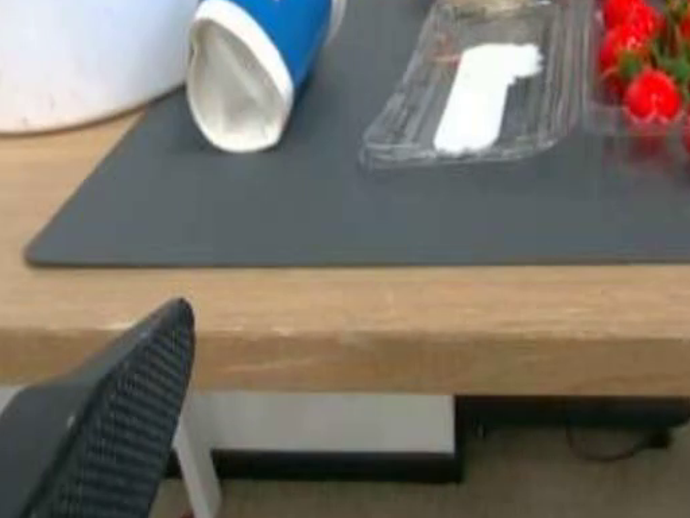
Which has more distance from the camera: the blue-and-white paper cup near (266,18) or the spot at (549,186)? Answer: The blue-and-white paper cup near (266,18)
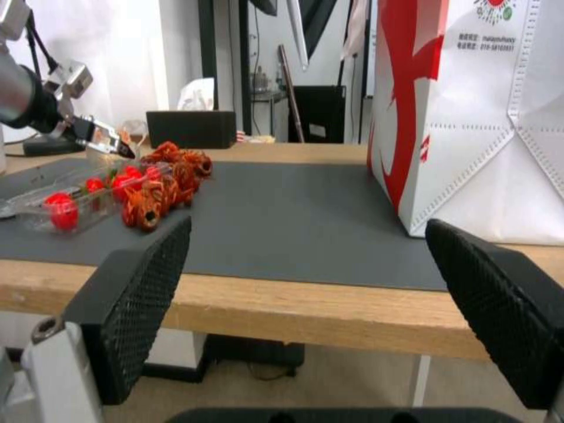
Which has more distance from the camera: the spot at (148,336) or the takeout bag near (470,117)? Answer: The takeout bag near (470,117)
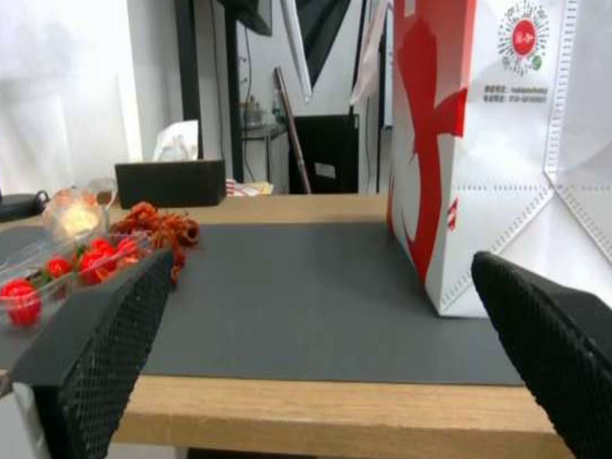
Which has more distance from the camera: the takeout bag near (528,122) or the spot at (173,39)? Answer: The spot at (173,39)
